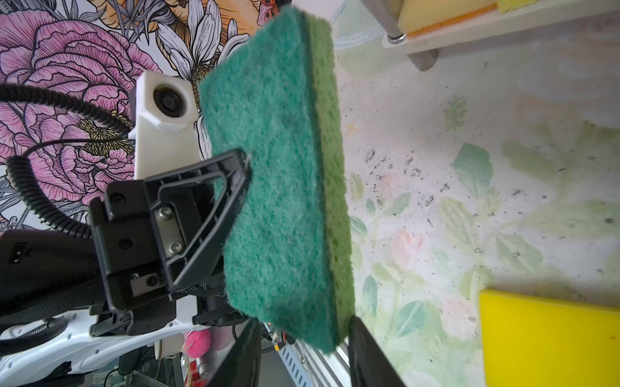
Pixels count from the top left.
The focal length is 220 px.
How far ahead, along the approach direction, is the green-topped sponge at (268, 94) from the gripper fingers? (Unit: millimeters) Just the number.
Answer: 24
In the left-right direction, how far is the green-topped sponge from the fingers? (Unit: millimeters)
Answer: 14 left
The green-topped sponge: does the gripper go up or down in its camera picture to point straight at it?
Answer: up
